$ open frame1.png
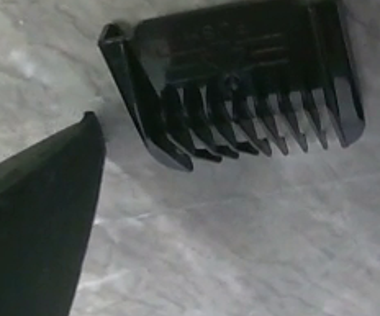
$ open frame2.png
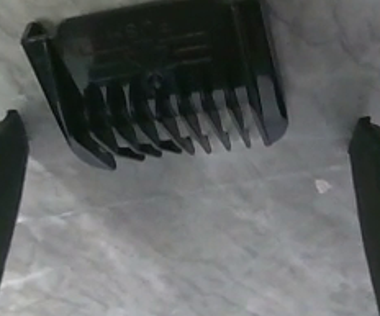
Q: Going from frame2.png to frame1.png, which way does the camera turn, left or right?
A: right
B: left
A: B
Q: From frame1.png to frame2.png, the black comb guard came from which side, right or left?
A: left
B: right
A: B
